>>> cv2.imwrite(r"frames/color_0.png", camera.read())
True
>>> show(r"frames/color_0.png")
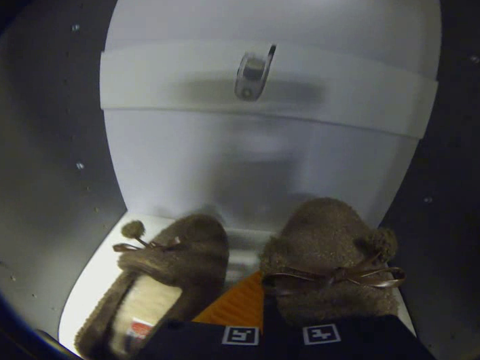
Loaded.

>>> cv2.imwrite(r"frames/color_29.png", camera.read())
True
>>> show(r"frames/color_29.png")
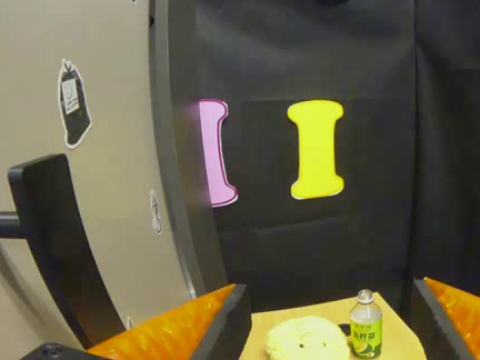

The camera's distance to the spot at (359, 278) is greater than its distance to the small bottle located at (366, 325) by 0.442 m.
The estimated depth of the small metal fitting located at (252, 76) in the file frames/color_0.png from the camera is 0.154 m.
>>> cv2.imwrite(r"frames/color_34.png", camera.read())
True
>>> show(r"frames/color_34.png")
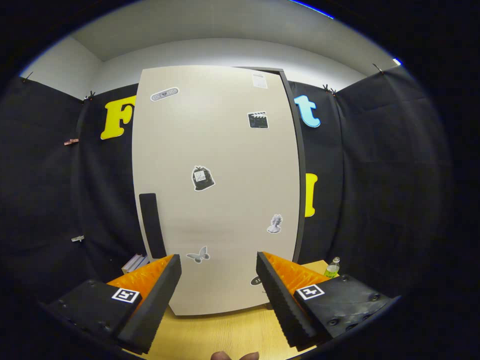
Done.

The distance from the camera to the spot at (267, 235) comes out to 0.350 m.
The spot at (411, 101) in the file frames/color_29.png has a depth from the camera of 0.918 m.
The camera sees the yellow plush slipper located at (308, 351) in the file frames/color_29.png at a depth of 0.610 m.
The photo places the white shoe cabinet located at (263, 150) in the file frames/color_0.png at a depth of 0.201 m.
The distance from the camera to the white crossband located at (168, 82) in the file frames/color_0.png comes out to 0.172 m.
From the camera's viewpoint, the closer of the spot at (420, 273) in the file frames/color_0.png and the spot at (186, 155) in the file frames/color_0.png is the spot at (420, 273) in the file frames/color_0.png.
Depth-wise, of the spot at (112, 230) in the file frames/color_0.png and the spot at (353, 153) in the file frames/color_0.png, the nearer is the spot at (353, 153) in the file frames/color_0.png.
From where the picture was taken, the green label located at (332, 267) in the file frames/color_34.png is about 0.514 m away.
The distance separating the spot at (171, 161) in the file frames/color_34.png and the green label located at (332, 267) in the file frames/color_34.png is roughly 0.740 m.
